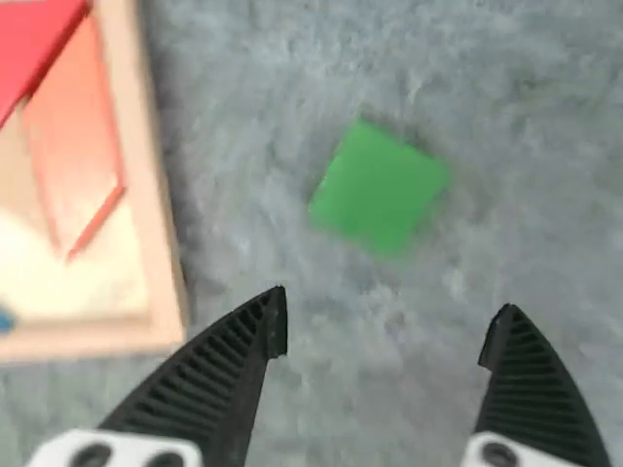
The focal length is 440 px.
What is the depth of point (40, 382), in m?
0.172
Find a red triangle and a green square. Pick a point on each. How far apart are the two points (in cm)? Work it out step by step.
Red triangle: at (35, 26), depth ~ 12.7 cm
Green square: at (377, 190), depth ~ 14.2 cm
Difference across the image ~ 11.1 cm
Depth difference = 14.2 - 12.7 = 1.5 cm
Straight-line distance = sqrt(difference across the image**2 + depth difference**2) = sqrt(11.1**2 + 1.5**2) = 11.2 cm
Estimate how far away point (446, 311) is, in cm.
16.7
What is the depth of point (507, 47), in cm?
14.2
